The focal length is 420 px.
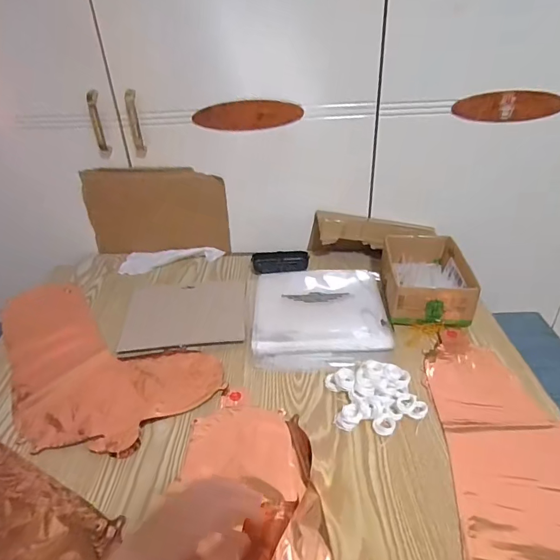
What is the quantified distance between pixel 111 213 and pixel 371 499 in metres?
0.72

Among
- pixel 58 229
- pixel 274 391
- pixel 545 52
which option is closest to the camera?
pixel 274 391

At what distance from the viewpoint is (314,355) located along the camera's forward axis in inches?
24.31

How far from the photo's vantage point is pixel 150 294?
0.79 metres

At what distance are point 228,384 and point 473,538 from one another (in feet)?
1.08

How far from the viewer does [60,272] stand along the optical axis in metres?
0.85

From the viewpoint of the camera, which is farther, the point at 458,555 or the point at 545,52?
the point at 545,52

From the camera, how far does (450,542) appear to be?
402 millimetres

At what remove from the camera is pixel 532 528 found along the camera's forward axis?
0.40 meters

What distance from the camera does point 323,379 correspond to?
58.4 centimetres

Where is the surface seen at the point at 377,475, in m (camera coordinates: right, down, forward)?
(0.108, 0.215, 0.463)

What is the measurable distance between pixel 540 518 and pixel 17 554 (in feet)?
1.67

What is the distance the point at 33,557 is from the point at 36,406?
0.20 metres

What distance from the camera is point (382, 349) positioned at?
621 millimetres

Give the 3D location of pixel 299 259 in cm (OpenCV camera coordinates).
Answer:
(4.0, -4.2, 84.7)

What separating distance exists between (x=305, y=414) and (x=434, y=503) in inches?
6.85

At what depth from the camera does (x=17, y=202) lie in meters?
1.20

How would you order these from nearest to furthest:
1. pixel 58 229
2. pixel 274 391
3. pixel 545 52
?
pixel 274 391
pixel 545 52
pixel 58 229

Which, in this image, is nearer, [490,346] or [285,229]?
[490,346]

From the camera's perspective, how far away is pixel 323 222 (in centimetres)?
82.1

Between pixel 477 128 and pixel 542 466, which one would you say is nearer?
pixel 542 466

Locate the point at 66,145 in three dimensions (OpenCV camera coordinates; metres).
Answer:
(-0.655, -0.412, 1.287)

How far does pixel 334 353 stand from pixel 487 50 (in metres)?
0.59
